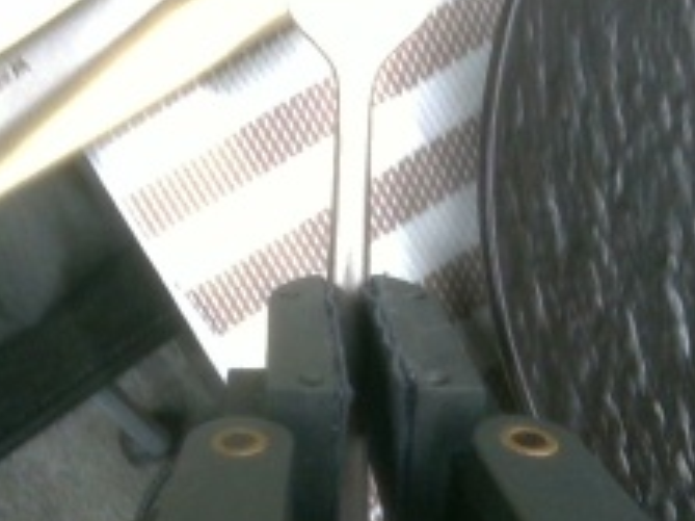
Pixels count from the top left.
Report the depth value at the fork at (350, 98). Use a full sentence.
In camera coordinates, the fork at (350, 98) has a depth of 9.4 centimeters.
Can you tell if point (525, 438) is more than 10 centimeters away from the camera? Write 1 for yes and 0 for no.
0
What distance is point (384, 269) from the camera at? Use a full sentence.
From where the picture was taken, point (384, 269) is about 13.8 centimeters away.
